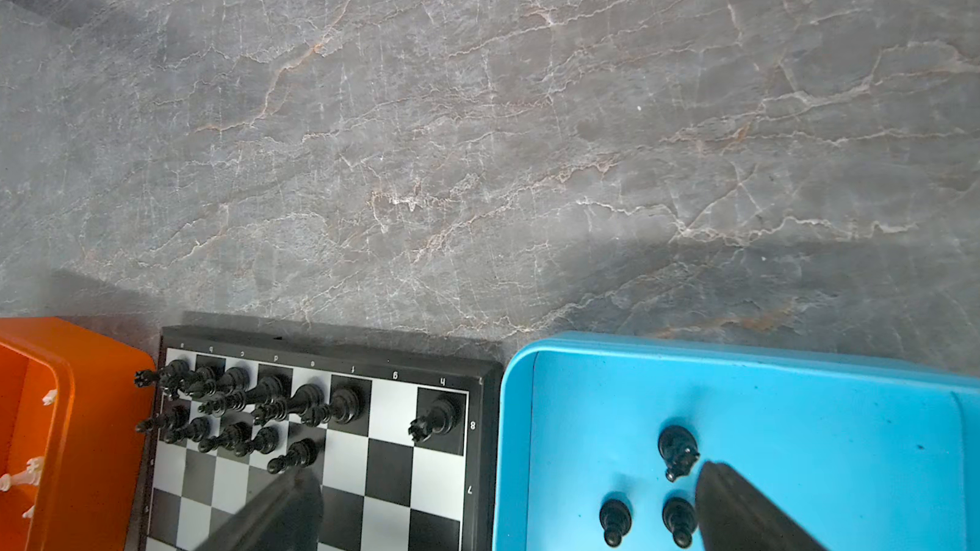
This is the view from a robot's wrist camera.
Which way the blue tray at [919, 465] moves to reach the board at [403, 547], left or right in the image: left.
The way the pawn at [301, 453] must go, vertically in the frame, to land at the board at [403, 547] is down.
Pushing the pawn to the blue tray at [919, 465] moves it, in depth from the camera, closer
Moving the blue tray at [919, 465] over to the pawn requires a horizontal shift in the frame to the left.
